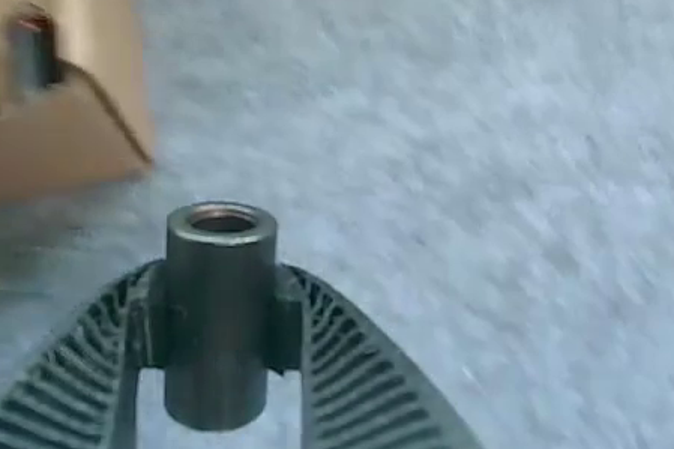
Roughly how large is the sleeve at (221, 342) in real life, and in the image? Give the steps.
Physical size ~ 4.0 cm
Edges: (220, 430), (223, 202)
Size in pixels = sqrt((223 - 220)**2 + (430 - 202)**2) = 228 px
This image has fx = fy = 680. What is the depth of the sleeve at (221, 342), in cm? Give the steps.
Depth = focal length * physical size / size in pixels = 680 * 4.0 / 228 = 11.9 cm
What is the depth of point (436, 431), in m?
0.09
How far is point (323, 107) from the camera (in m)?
0.24
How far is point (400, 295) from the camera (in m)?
0.22
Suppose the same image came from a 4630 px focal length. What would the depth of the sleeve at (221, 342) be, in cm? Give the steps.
Depth = focal length * physical size / size in pixels = 4630 * 4.0 / 228 = 81.2 cm
